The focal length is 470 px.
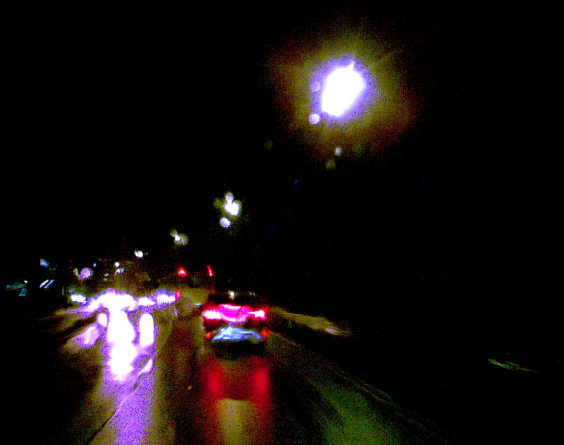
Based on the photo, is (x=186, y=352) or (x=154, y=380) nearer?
(x=154, y=380)

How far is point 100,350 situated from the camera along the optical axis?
12006 mm

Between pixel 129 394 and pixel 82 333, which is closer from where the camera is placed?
pixel 129 394

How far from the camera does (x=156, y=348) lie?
41.3 ft

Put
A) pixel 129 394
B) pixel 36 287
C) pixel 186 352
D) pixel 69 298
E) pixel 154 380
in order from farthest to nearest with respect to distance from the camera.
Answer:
pixel 69 298 → pixel 36 287 → pixel 186 352 → pixel 154 380 → pixel 129 394

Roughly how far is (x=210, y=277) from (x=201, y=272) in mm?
680

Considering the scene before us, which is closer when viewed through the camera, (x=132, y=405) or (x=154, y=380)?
(x=132, y=405)

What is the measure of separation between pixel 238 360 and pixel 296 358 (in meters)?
1.41

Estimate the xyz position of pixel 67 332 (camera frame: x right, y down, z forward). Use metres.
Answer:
(-8.23, 4.08, 16.91)

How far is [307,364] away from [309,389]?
7.98ft

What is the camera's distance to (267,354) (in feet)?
36.9

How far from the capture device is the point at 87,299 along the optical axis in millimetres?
31033

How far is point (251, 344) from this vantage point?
11196mm

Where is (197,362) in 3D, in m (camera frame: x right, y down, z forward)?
(-1.83, 2.96, 9.71)

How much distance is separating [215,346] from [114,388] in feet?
13.7

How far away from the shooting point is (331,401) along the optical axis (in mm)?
6356

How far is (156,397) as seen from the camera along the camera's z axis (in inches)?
264

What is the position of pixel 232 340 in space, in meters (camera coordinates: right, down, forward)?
(-1.22, 2.84, 11.18)

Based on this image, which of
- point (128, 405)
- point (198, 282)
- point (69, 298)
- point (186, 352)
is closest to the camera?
point (128, 405)

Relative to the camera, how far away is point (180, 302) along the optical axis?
1158 inches

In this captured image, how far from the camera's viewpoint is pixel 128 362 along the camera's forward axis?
986 centimetres

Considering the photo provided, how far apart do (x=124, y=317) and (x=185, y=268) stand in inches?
273

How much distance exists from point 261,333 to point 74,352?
5299 millimetres
